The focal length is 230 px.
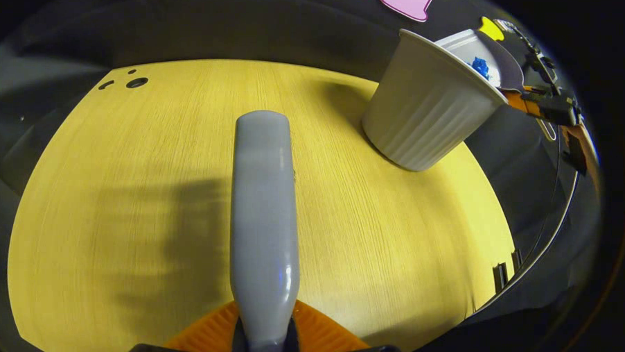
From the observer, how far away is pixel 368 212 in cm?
32.2

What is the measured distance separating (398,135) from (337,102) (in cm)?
18.5

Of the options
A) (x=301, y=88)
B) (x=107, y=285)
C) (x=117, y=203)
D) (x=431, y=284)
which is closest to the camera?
(x=107, y=285)

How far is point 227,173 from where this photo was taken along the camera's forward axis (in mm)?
286

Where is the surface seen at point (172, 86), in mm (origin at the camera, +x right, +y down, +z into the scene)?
(-282, -232, 372)

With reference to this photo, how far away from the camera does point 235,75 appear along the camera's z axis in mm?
448

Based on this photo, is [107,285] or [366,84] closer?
[107,285]

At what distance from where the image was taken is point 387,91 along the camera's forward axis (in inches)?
13.53

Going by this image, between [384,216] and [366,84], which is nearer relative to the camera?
[384,216]

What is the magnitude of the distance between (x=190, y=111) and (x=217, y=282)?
323 mm

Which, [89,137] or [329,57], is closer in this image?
[89,137]

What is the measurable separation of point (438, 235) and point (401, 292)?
14.9 cm

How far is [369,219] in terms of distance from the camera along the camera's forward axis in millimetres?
316

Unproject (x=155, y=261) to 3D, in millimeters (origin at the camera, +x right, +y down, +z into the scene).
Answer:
(-173, 107, 184)

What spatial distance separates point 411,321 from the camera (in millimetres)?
237

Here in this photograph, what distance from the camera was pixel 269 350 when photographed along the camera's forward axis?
7.6cm

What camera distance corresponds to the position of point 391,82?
1.080 ft

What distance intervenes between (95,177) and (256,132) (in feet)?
0.950

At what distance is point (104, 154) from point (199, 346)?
1.159ft

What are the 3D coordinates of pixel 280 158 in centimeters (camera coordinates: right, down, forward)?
(-1.8, -1.1, 12.5)

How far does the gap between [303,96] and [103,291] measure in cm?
52.1

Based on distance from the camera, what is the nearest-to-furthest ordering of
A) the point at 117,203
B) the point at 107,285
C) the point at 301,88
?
the point at 107,285 → the point at 117,203 → the point at 301,88

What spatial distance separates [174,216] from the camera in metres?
0.225
